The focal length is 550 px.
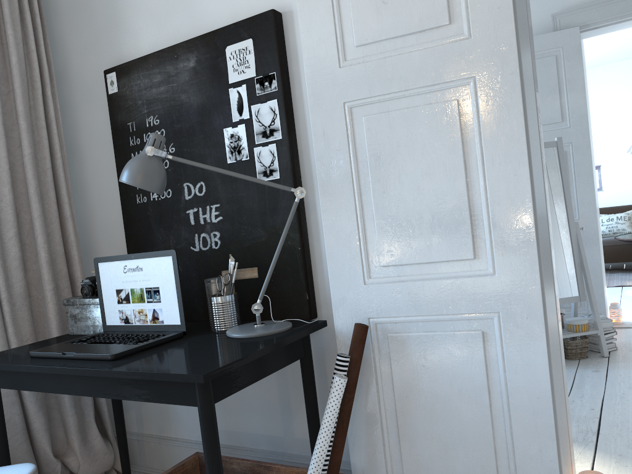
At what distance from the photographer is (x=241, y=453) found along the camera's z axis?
2.35 m

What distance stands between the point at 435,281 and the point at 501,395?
1.33 ft

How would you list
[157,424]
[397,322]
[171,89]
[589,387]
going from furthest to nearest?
[589,387] → [157,424] → [171,89] → [397,322]

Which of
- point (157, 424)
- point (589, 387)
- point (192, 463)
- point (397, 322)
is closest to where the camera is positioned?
point (397, 322)

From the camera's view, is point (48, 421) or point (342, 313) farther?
point (48, 421)

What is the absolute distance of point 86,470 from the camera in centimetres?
246

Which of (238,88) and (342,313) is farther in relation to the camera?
(238,88)

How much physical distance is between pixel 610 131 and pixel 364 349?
7301 mm

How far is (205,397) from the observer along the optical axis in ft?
4.77

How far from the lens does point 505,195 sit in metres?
1.64

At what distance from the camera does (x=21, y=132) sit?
7.94 feet

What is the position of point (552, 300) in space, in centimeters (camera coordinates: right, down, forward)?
(78, 18, 182)

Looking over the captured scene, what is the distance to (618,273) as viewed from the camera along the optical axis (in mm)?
6895

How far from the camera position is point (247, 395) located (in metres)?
2.33

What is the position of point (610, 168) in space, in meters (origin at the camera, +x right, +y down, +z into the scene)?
(4.14, -1.11, 7.70)

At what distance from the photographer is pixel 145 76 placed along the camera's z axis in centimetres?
236

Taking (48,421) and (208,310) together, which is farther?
(48,421)

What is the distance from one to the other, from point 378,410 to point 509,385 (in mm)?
435

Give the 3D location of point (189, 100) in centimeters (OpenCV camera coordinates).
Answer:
(-52, -60, 225)

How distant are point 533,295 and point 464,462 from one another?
1.92ft

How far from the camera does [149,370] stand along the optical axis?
4.95 feet

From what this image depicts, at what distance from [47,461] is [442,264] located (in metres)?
1.91

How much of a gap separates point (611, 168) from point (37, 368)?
794cm
